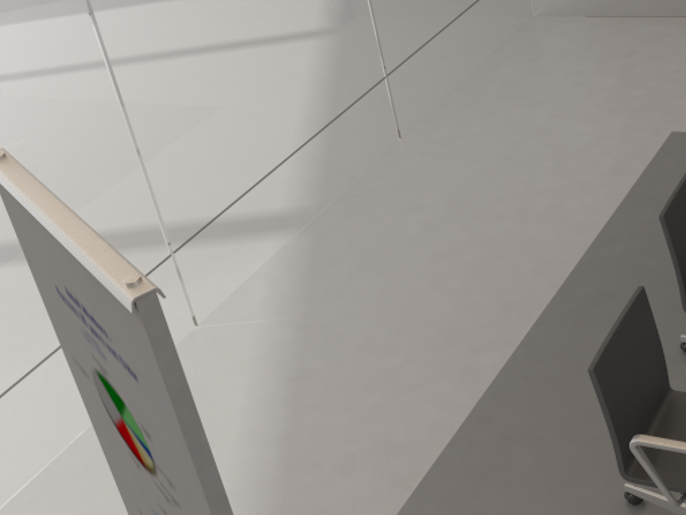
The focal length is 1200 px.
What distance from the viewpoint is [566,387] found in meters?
4.49

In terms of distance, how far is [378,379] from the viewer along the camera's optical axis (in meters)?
4.82

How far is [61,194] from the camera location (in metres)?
4.74

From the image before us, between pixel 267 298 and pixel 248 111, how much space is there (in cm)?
88

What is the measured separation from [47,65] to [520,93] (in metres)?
3.19

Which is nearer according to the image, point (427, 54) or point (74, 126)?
point (74, 126)

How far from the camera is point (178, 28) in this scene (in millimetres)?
5165

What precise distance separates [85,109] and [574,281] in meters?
2.15

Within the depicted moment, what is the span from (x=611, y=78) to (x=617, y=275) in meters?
2.13

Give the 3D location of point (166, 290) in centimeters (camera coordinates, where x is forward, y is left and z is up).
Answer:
(529, 76, -14)

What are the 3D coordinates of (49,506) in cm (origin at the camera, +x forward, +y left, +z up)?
(462, 109, -92)

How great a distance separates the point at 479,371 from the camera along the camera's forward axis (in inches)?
185

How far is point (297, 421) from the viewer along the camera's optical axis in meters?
4.71

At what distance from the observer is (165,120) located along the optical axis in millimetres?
5161

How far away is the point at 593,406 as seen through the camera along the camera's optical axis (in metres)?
4.36

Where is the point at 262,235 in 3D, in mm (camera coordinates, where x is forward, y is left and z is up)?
(5802, 386, 109)

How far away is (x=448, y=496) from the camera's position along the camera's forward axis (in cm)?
413

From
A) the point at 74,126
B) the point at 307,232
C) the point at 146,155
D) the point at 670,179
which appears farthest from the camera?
the point at 307,232

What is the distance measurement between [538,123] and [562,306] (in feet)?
6.06

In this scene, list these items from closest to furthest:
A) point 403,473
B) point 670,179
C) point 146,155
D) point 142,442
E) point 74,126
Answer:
point 142,442 < point 403,473 < point 74,126 < point 146,155 < point 670,179

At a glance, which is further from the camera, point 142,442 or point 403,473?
point 403,473

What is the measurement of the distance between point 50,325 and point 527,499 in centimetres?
198

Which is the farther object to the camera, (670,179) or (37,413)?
(670,179)
